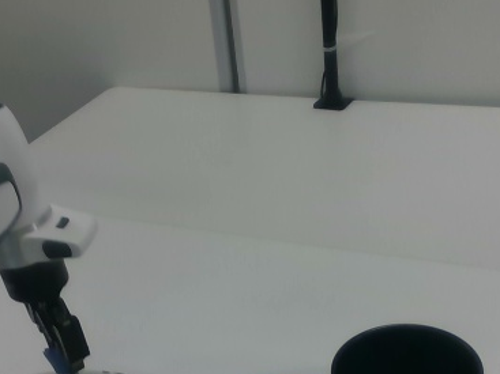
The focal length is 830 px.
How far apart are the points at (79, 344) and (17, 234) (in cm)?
16.3
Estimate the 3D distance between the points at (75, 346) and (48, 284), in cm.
8.7
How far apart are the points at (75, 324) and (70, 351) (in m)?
0.044
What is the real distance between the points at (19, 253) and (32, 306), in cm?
11.1
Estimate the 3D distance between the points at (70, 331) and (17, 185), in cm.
18.6
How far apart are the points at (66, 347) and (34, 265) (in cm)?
10.5
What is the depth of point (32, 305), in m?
1.010
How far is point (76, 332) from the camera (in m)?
0.972
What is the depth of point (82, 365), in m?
1.025
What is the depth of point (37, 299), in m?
0.962
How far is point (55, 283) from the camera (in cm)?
96.5
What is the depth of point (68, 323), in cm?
95.9
